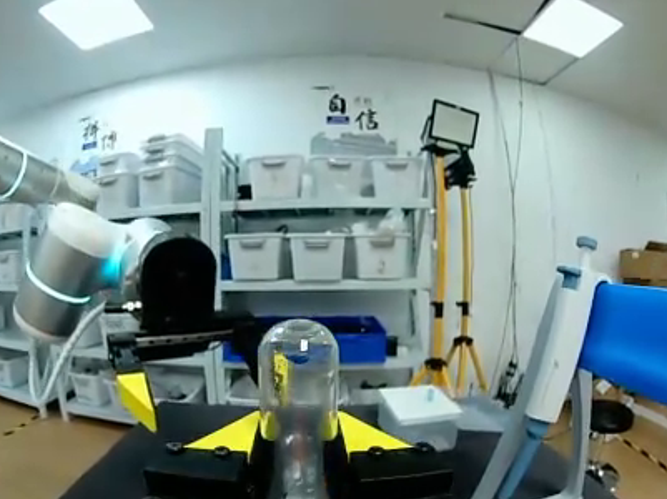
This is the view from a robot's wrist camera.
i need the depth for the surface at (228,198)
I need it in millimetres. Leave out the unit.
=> 2021
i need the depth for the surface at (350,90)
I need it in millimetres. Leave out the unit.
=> 2381
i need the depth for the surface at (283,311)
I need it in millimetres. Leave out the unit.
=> 2307
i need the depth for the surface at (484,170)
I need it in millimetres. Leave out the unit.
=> 2383
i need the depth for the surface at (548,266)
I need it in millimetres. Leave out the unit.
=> 2363
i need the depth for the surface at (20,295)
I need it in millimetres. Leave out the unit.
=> 301
